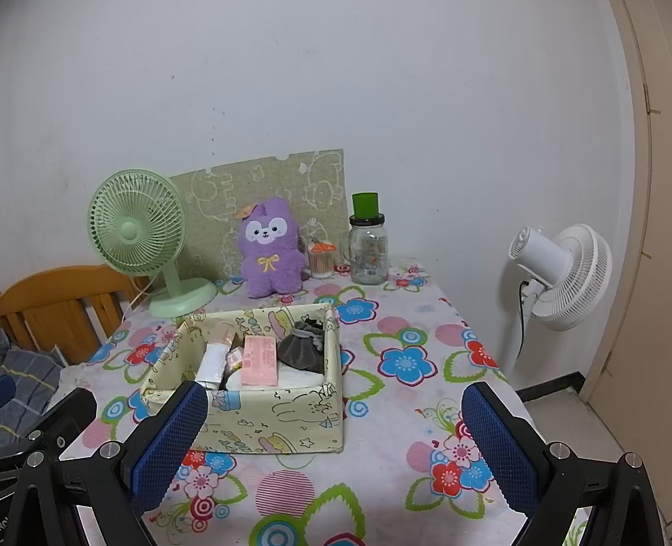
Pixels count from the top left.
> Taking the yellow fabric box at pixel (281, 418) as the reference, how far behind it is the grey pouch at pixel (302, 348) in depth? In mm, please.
91 mm.
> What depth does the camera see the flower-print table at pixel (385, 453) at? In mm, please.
270 mm.
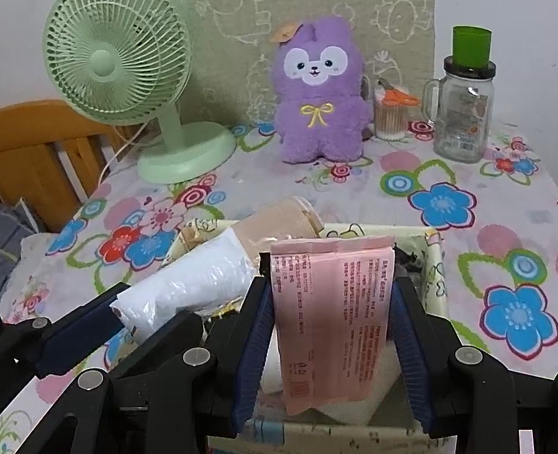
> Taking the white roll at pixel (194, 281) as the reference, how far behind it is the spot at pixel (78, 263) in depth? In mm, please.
283 mm.
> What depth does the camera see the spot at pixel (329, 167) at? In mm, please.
491 mm.
